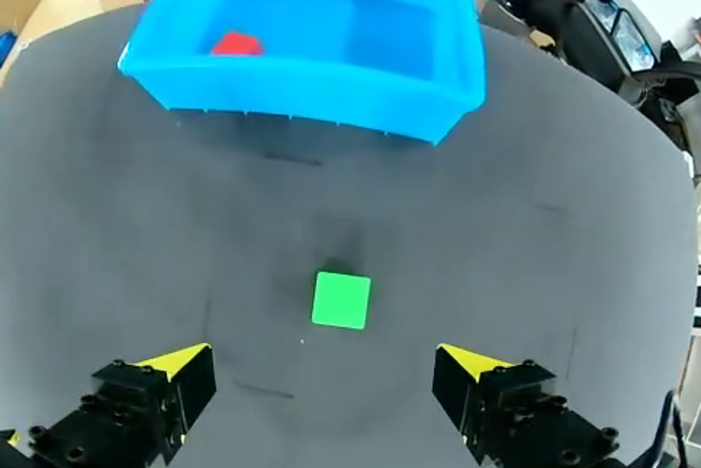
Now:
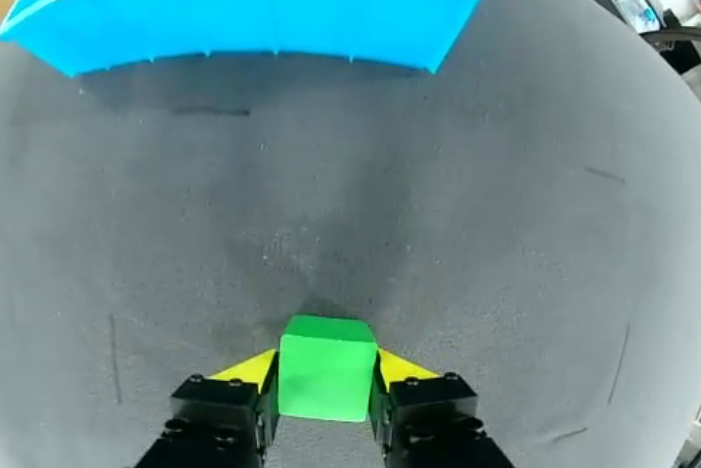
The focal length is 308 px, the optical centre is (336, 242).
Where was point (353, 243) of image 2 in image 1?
[381, 252]
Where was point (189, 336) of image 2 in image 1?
[268, 308]
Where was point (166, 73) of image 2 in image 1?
[254, 123]
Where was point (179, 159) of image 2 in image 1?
[268, 188]
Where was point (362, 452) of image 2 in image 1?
[378, 394]
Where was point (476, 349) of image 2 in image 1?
[455, 324]
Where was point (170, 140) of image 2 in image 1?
[261, 174]
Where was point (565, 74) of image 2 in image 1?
[531, 140]
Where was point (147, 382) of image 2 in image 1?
[225, 344]
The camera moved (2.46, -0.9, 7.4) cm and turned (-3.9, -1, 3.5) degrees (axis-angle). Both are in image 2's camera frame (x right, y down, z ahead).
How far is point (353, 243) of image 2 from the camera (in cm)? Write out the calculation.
In image 1: (381, 252)
Lens distortion: small
Without the rotation = (381, 252) rotated by (3.9, 1, -3.5) degrees = (386, 228)
Parallax in x = 386 - 353 = 33 px
Pixels from centre = 386 - 336 = 50 px
Depth = (focal length × move right - pixels from centre × move ahead) / parallax = (308 × 2.46 - 50 × 7.4) / 33 = (757.68 - 370) / 33 = 387.68 / 33 = 11.7 cm
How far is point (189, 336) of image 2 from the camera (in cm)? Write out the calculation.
In image 1: (268, 308)
Lens distortion: too large to triangulate
Depth ≈ 11.5 cm
